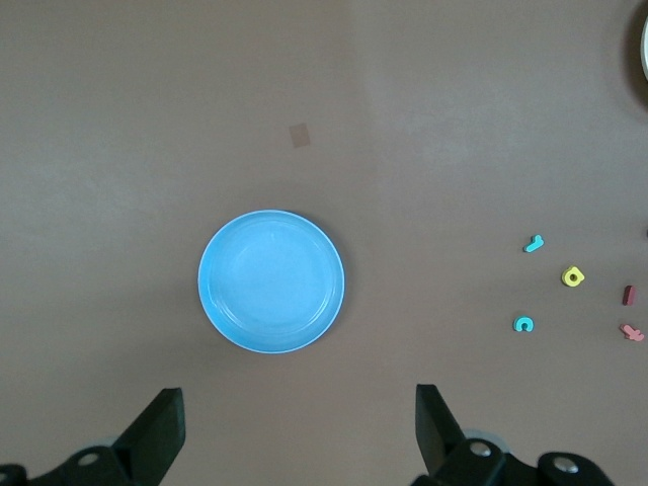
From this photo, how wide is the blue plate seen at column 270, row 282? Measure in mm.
around 198 millimetres
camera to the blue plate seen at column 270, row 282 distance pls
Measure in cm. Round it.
around 55 centimetres
